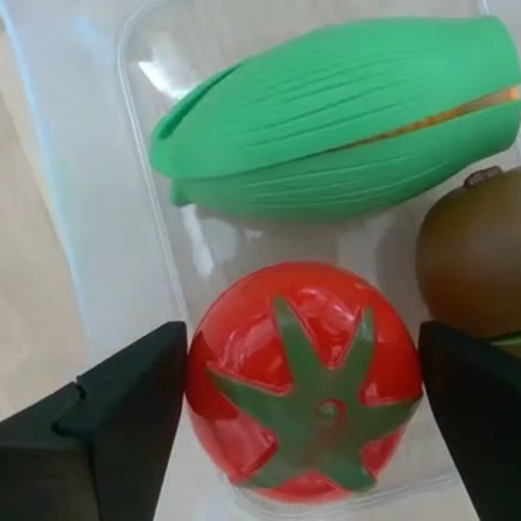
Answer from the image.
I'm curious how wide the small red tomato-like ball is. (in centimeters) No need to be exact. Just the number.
5
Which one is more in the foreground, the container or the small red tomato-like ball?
small red tomato-like ball
